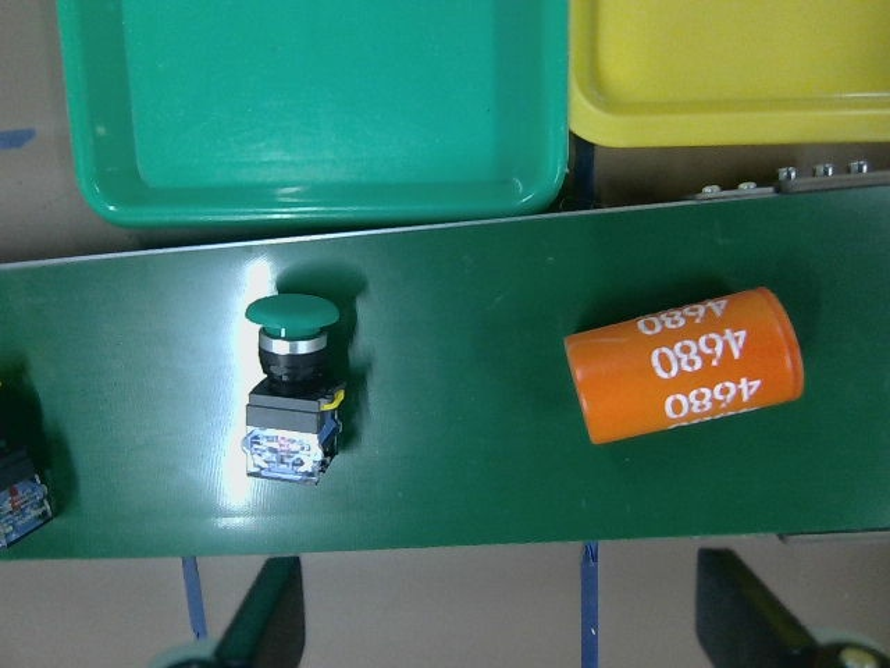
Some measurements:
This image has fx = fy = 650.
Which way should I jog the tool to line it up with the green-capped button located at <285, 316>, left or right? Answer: Left
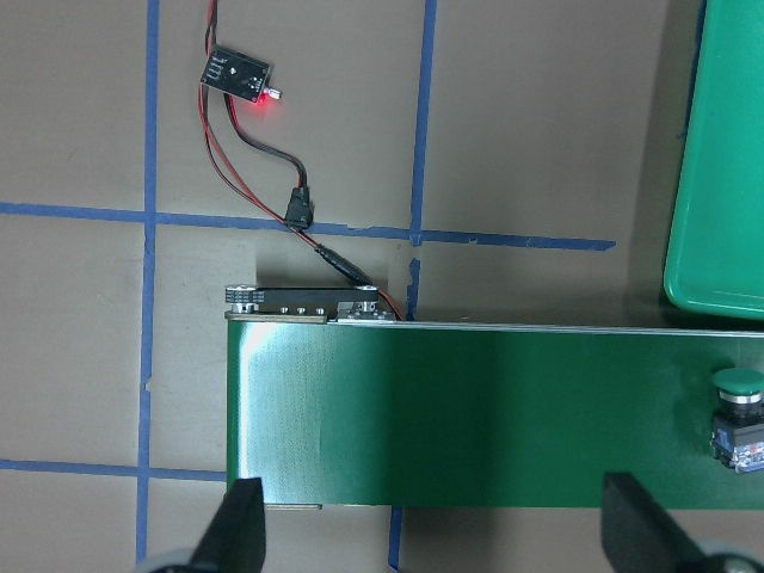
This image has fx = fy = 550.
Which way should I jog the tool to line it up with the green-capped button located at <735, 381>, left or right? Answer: Right
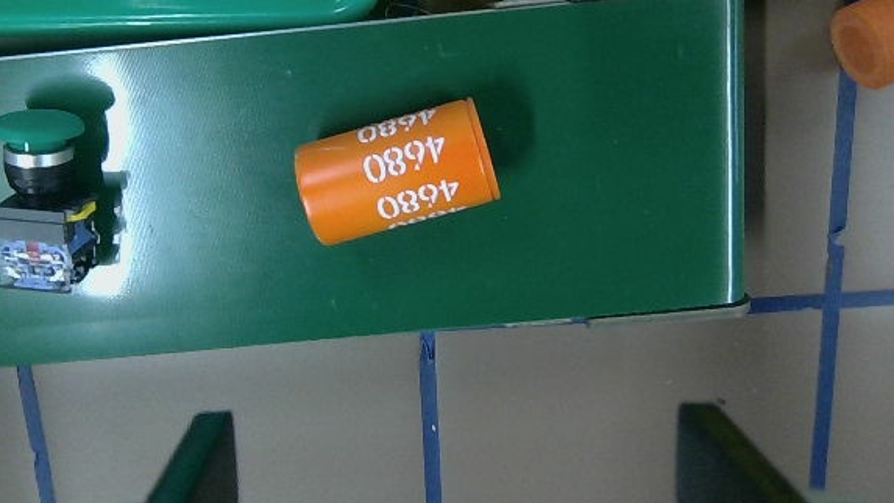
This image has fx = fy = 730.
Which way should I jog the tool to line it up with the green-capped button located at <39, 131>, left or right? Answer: Left
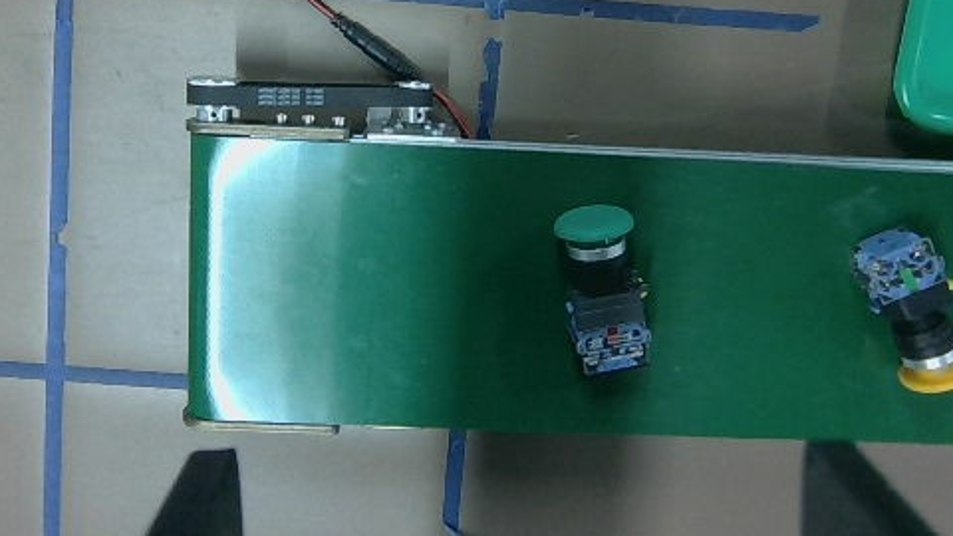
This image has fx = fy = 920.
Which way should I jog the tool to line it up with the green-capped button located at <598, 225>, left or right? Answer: Right
